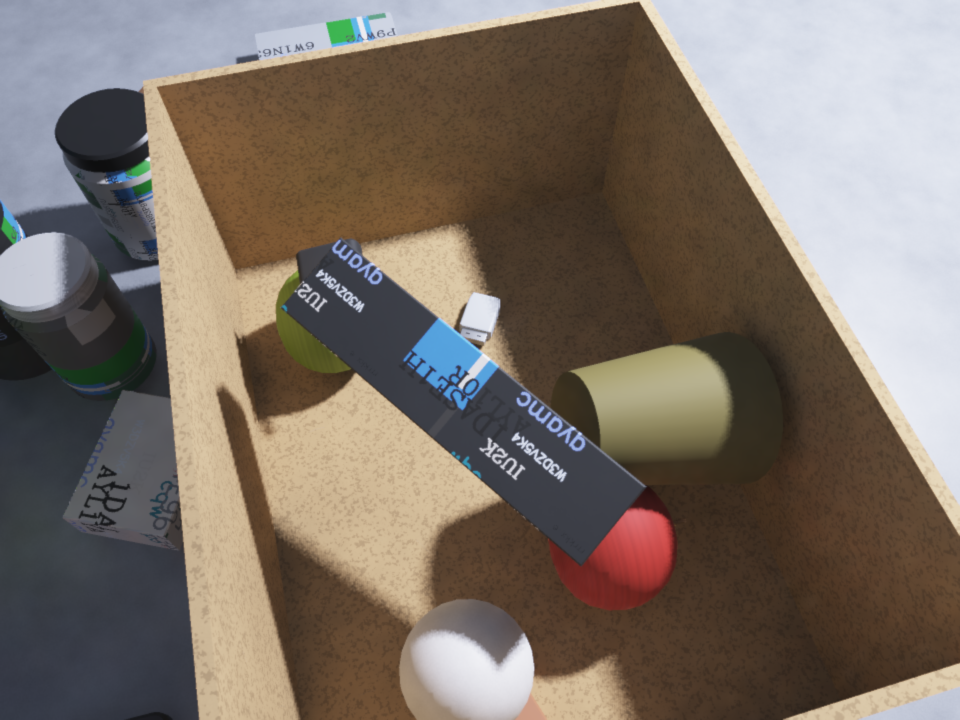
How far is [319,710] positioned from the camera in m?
0.432

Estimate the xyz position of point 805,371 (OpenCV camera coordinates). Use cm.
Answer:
(16.1, 0.6, 39.4)

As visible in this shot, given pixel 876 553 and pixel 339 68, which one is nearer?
pixel 876 553

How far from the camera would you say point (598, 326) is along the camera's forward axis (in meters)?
0.560

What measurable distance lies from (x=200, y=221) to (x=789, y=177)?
44.9 centimetres

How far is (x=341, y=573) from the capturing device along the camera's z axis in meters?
0.471

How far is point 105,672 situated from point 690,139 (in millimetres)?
448

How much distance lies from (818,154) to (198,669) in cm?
59.4

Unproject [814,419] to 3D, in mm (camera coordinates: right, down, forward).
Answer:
(167, 30, 396)

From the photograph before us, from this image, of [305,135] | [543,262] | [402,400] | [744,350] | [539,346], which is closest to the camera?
[402,400]

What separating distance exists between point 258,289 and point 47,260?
0.149 metres

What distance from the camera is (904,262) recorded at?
1.945ft

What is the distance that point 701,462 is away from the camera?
0.404 m

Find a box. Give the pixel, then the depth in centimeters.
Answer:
(464, 402), 36.2 centimeters

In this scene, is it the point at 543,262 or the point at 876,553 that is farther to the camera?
the point at 543,262

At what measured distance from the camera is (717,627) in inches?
17.92

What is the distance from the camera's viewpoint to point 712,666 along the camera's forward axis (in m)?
0.444

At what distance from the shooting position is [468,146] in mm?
543
